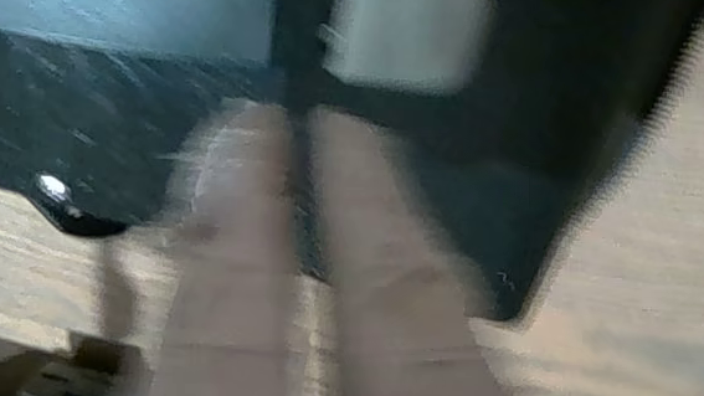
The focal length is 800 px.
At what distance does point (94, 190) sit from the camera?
0.21 m

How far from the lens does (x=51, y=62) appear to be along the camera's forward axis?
186 mm

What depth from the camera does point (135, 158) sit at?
200 mm

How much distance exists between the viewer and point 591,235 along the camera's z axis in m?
0.41

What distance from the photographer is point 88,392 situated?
49.8 cm

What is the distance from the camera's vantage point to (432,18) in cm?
16.6

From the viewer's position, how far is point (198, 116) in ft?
0.63

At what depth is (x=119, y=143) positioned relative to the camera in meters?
0.20
